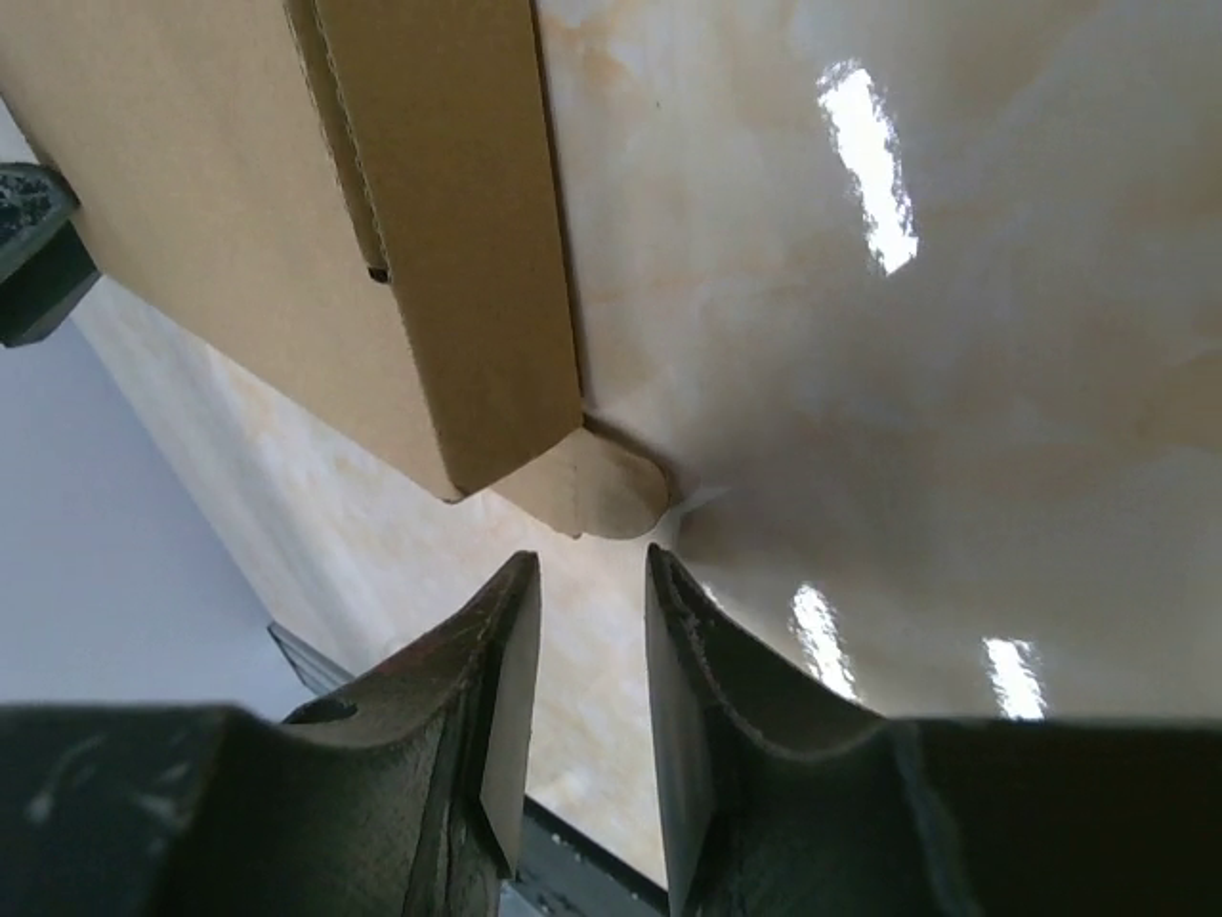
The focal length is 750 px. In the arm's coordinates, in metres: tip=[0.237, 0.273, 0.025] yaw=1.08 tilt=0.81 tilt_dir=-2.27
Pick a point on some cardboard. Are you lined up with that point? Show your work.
Cardboard: pixel (264, 157)
Where the gripper would land if it went straight down: (633, 536)
Error right in the picture ~ -0.045 m
Error up in the picture ~ 0.074 m
Picture right, in the arm's axes = (cos(yaw), sin(yaw)) = (cos(1.08), sin(1.08)) = (0.471, 0.882)
Picture up, in the arm's axes = (-sin(yaw), cos(yaw)) = (-0.882, 0.471)
Move = error right * picture right + error up * picture up = -0.045 * (0.471, 0.882) + 0.074 * (-0.882, 0.471) = (-0.086, -0.005) m
New position = tip + move = (0.237, 0.273) + (-0.086, -0.005) = (0.151, 0.268) m
Length of the move = sqrt((-0.086)**2 + (-0.005)**2) = 0.086 m
Lined up (within 0.02 m)? 0.086 >= 0.02, so no
